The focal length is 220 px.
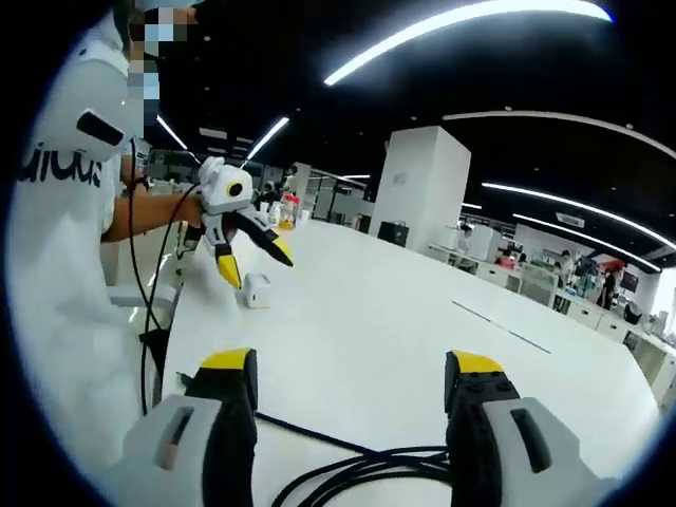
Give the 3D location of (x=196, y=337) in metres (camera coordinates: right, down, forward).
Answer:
(-0.163, 0.085, 0.184)

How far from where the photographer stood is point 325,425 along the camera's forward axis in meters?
0.14

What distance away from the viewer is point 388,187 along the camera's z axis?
11.960ft

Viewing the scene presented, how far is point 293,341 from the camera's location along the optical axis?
0.784 ft

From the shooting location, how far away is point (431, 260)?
1.24 metres

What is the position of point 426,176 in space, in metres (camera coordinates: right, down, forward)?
(1.123, -1.204, 3.051)

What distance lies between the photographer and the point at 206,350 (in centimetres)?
17.4

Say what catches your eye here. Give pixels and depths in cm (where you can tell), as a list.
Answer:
- cable [370,465]
- adapter [256,292]: 28.0 cm

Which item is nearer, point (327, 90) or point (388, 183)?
point (327, 90)

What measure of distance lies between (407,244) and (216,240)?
10.416ft

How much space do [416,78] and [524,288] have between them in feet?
8.82

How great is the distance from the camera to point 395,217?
346.6 centimetres

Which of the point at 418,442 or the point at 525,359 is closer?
the point at 418,442

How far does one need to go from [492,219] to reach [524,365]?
20.000ft

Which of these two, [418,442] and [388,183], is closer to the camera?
[418,442]

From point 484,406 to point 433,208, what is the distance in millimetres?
3454

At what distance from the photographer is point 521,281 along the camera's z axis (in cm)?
172.3

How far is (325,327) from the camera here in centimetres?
28.8
